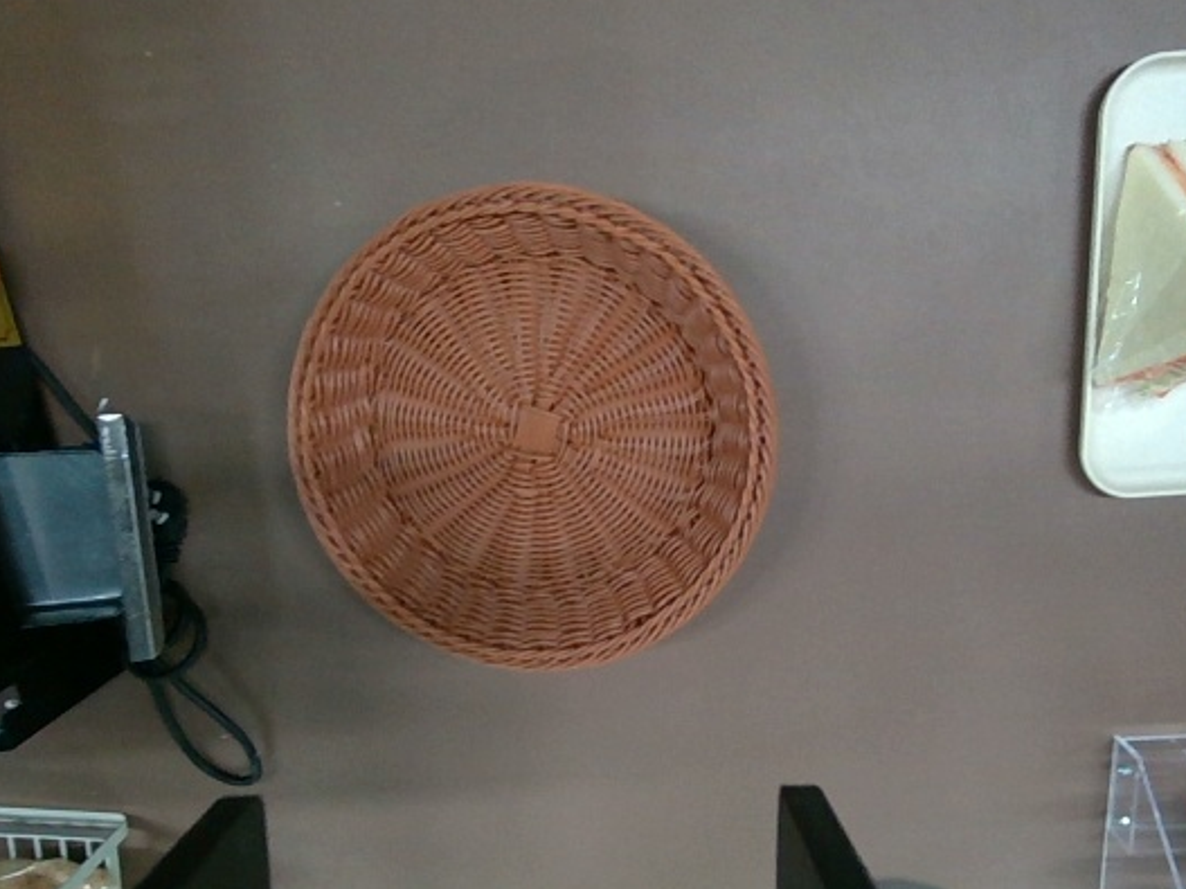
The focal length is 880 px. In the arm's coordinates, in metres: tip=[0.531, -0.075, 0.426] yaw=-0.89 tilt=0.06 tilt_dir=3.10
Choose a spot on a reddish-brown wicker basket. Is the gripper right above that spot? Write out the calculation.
Reddish-brown wicker basket: pixel (532, 397)
Where the gripper would land: (648, 456)
Error right in the image ≈ -0.074 m
Error up in the image ≈ 0.038 m
Image right, in the arm's axes = (cos(yaw), sin(yaw)) = (cos(-0.89), sin(-0.89)) = (0.629, -0.777)
Image up, in the arm's axes = (-sin(yaw), cos(yaw)) = (0.777, 0.629)
Move = error right × image right + error up × image up = -0.074 × (0.629, -0.777) + 0.038 × (0.777, 0.629) = (-0.017, 0.081) m
Goal = tip + move = (0.531, -0.075) + (-0.017, 0.081) = (0.514, 0.006) m
Length of the move = √((-0.017)² + 0.081²) = 0.083 m
Lined up (within 0.02 m)? 0.083 ≥ 0.02, so no
